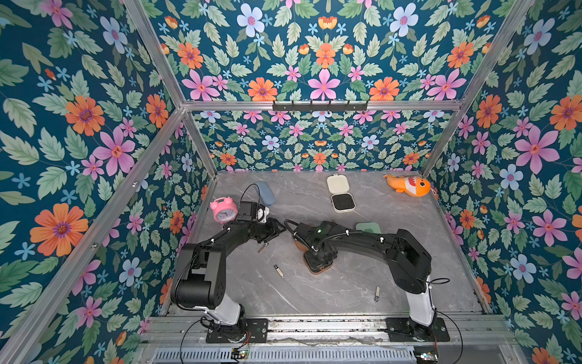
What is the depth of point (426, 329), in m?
0.640
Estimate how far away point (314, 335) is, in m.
0.748
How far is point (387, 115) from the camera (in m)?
1.014
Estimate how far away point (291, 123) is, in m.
1.040
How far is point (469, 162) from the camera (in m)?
0.940
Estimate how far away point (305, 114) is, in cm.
100.4
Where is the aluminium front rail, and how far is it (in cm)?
(154, 330), 76.6 cm
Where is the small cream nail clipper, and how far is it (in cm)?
(282, 274), 87.5 cm
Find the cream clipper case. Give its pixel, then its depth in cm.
(342, 201), 109.8 cm
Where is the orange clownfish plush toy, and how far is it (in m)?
(413, 186), 1.065 m
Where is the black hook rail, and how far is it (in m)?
(329, 107), 0.936 m
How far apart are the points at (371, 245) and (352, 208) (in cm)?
53.1
